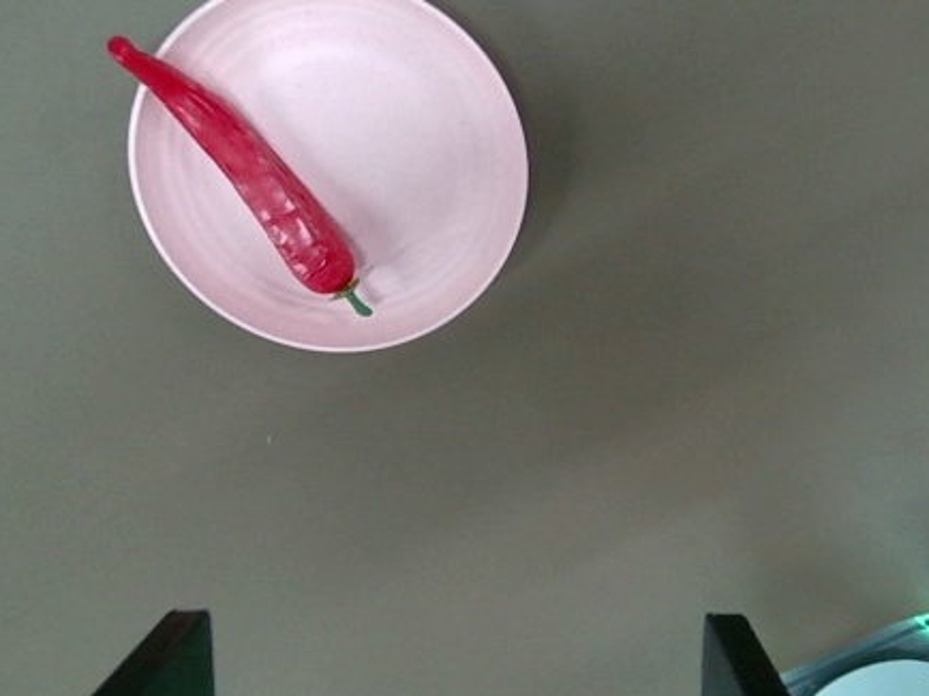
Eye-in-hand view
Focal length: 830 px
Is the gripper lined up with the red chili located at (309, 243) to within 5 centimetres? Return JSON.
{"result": false}
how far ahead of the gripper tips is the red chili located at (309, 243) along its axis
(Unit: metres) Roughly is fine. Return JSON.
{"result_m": 0.27}
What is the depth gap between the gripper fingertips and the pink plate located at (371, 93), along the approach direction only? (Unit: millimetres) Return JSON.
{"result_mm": 269}
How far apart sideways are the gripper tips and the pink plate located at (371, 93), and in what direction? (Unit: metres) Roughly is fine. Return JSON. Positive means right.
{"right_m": -0.06}
